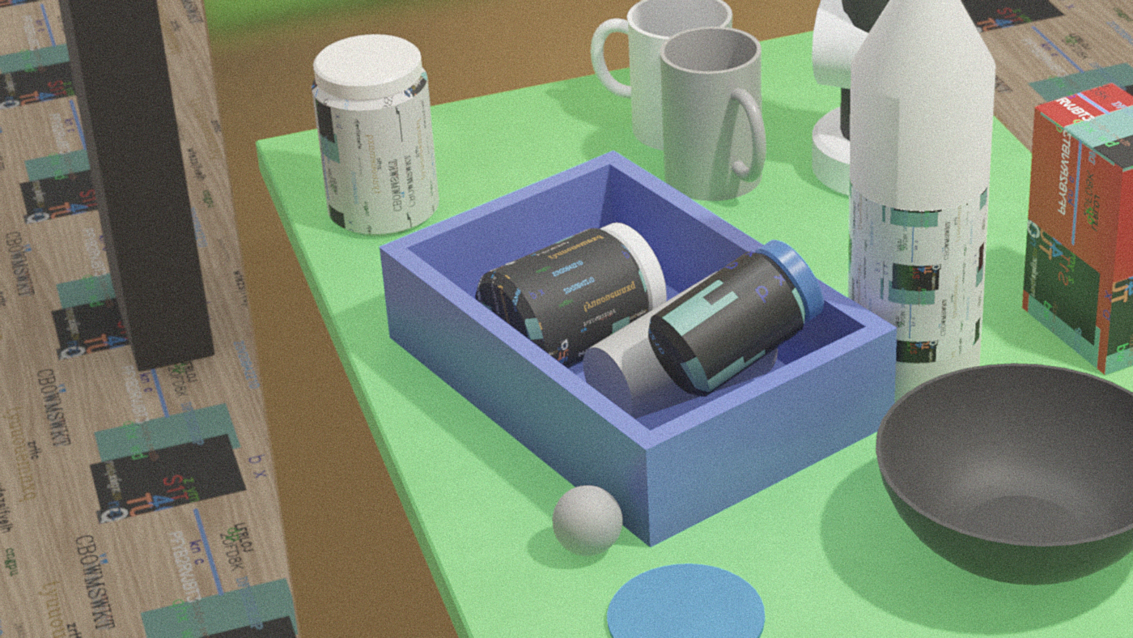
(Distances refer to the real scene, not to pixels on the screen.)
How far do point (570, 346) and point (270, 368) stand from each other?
26.18 inches

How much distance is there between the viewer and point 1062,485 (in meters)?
1.471

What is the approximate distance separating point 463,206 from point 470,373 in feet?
0.860

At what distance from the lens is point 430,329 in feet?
5.256

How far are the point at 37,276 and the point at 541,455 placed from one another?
2.174 meters

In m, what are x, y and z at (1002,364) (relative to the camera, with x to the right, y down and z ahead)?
(0.272, 0.028, 1.480)

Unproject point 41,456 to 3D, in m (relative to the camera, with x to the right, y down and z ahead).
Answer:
(-0.702, 0.183, 3.177)

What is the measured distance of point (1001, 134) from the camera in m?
1.853

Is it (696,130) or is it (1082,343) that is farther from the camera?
(696,130)

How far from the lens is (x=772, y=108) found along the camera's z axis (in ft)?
6.257

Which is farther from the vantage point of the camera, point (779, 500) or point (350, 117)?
point (350, 117)

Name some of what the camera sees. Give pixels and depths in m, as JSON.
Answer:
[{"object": "mug", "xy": [712, 112], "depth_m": 1.751}, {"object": "ball", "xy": [587, 521], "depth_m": 1.424}]

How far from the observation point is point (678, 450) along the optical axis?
1.431 m

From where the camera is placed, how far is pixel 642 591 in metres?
1.415

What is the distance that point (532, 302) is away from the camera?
1552mm

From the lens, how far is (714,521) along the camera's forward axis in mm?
1473

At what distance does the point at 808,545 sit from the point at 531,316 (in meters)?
0.243
